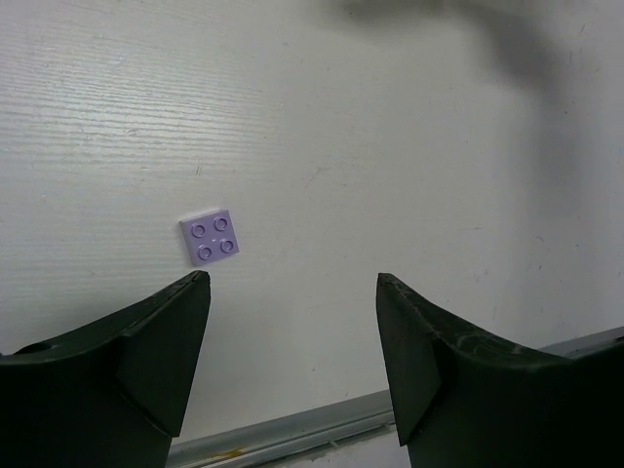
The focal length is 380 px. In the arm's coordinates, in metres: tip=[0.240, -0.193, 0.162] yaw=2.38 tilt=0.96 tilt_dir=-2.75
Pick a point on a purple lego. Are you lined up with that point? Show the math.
Purple lego: at (209, 233)
Spot straight below the gripper: (203, 256)
Offset right in the image ≈ 0.004 m
Offset up in the image ≈ 0.016 m
Image right, in the arm's axes = (cos(yaw), sin(yaw)) = (cos(2.38), sin(2.38)) = (-0.724, 0.690)
Image up, in the arm's axes = (-sin(yaw), cos(yaw)) = (-0.690, -0.724)
Move = offset right · image right + offset up · image up = 0.004 · (-0.724, 0.690) + 0.016 · (-0.690, -0.724) = (-0.014, -0.009) m
Target = tip + move = (0.240, -0.193) + (-0.014, -0.009) = (0.226, -0.202) m
Length of the move = √((-0.014)² + (-0.009)²) = 0.017 m
Lined up (within 0.02 m)? 0.017 < 0.02, so yes
